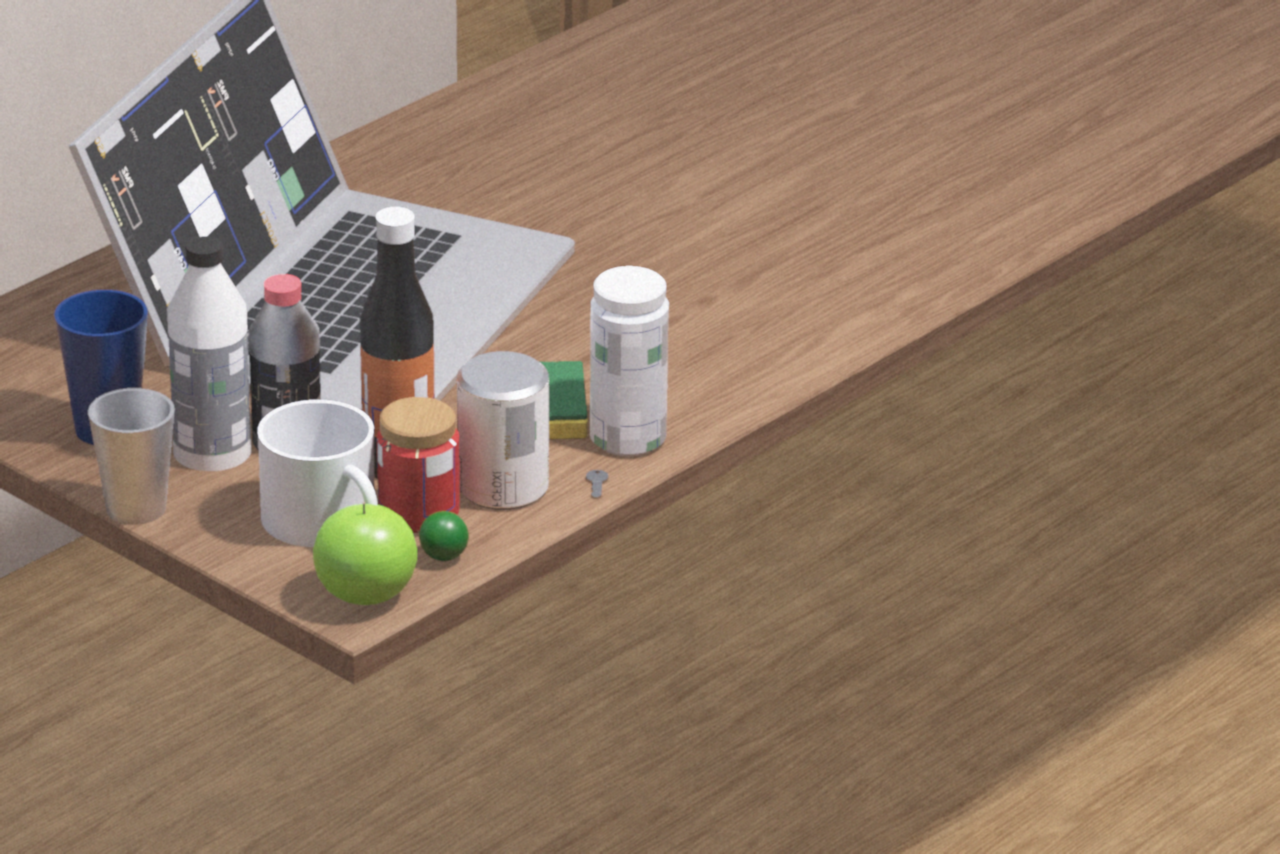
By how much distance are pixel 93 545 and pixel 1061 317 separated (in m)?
1.234

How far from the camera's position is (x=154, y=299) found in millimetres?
4112

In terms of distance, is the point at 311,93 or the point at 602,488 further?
the point at 311,93

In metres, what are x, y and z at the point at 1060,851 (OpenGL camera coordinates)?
(0.426, -0.430, -4.942)

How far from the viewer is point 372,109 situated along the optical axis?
5527mm

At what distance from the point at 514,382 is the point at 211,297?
254 mm

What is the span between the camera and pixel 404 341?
391.8 centimetres

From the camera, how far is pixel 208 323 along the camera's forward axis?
3.927 meters

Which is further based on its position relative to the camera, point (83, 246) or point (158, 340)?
point (83, 246)

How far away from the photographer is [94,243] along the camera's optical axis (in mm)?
5263

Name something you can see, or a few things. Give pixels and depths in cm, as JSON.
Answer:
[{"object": "bottle", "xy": [282, 351], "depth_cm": 396.4}, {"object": "cup", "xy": [100, 348], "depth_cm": 396.8}]

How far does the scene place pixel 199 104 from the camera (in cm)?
420.9

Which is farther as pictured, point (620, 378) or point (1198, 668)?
point (1198, 668)

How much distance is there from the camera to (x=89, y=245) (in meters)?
5.259

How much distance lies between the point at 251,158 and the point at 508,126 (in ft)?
1.116

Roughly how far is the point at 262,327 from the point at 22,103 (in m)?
1.212

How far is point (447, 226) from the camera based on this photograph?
170.55 inches

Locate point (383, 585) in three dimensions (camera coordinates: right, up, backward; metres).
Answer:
(-0.199, -0.123, -3.793)
